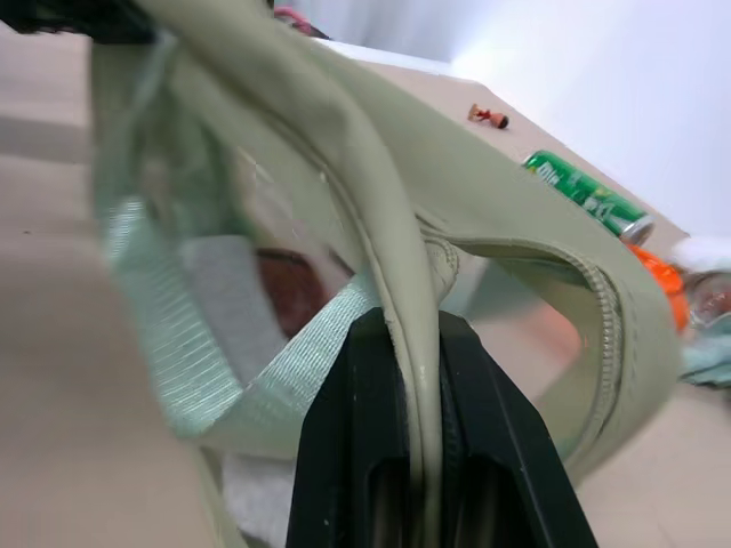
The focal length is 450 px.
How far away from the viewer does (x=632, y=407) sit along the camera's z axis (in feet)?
0.265

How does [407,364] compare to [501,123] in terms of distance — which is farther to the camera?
[501,123]

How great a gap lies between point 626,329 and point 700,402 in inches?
12.94

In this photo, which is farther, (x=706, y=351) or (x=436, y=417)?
(x=706, y=351)

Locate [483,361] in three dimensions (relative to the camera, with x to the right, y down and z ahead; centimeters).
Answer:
(1.9, 1.4, 7.0)

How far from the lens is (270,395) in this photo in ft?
0.341

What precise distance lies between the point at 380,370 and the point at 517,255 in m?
0.044

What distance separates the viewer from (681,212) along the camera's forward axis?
59.1 centimetres

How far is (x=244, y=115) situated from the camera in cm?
13.1

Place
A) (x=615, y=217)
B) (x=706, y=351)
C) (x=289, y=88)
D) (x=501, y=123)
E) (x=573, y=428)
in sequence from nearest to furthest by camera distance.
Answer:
(x=573, y=428) < (x=289, y=88) < (x=706, y=351) < (x=615, y=217) < (x=501, y=123)

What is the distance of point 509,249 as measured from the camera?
9.5cm

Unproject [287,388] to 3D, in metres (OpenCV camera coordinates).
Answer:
(-0.017, 0.027, 0.102)

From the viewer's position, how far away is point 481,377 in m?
0.068

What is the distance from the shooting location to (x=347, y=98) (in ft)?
0.352

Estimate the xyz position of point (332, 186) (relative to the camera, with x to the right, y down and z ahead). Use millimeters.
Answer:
(-7, -20, 108)

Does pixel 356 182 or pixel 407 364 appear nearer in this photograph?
pixel 407 364

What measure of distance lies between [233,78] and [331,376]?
9.6cm

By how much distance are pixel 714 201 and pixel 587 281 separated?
2.028 ft

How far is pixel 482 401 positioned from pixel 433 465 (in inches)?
0.45

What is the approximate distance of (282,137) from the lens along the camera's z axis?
0.122m

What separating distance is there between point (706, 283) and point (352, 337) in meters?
0.461

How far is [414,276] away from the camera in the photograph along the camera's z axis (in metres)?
0.082

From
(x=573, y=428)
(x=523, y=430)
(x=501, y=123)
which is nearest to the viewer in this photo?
(x=523, y=430)
